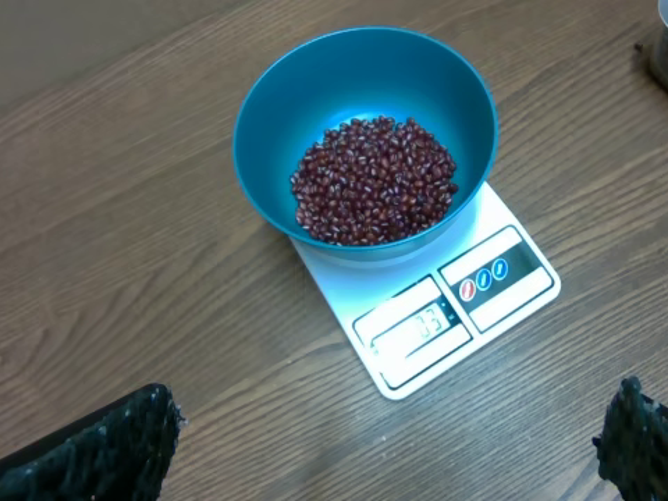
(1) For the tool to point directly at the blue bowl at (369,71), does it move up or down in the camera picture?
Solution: up
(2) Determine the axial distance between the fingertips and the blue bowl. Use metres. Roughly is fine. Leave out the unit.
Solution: 0.29
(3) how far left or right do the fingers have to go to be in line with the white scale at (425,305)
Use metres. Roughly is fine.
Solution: 0.02 right
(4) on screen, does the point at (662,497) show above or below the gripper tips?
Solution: below
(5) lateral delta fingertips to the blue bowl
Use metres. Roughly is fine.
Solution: 0.02 left
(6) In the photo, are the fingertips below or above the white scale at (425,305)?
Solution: below
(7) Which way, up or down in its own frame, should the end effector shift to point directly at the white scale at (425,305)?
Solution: down
